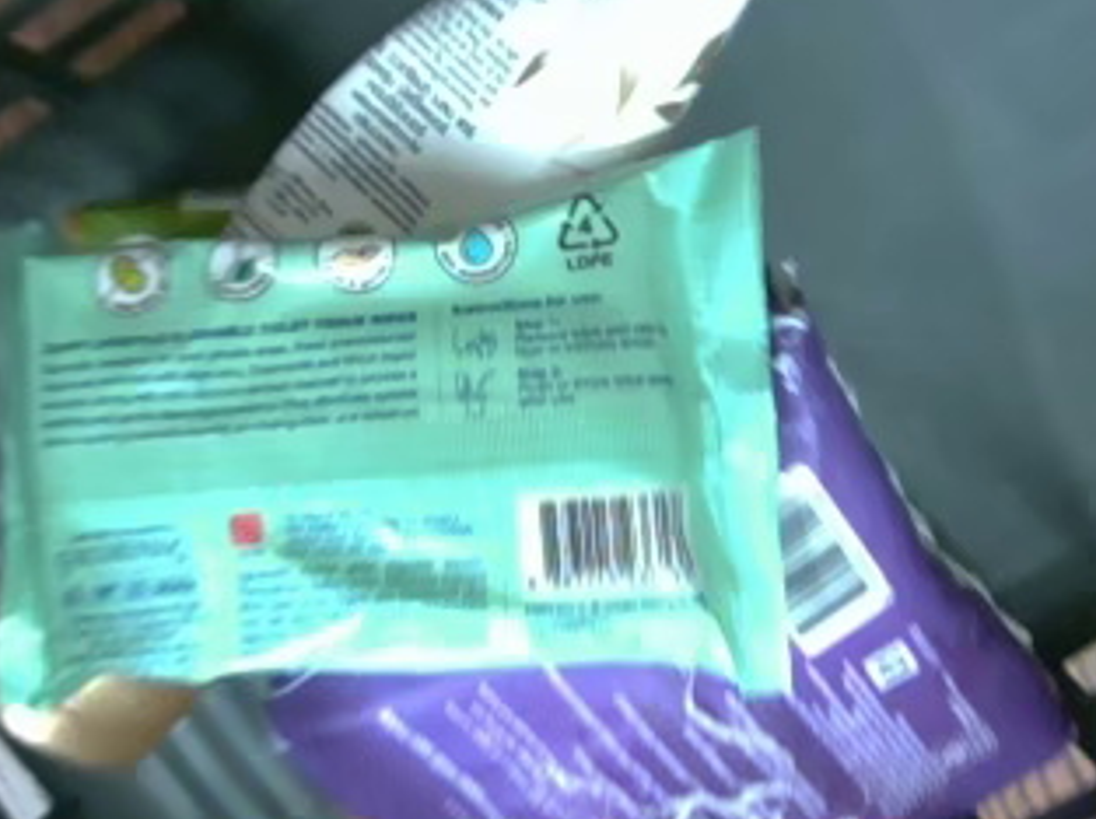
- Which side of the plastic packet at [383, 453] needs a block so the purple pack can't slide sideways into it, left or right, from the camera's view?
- Right
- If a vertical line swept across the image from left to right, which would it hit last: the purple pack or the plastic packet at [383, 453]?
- The purple pack
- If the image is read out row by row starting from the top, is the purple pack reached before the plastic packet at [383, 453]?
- No
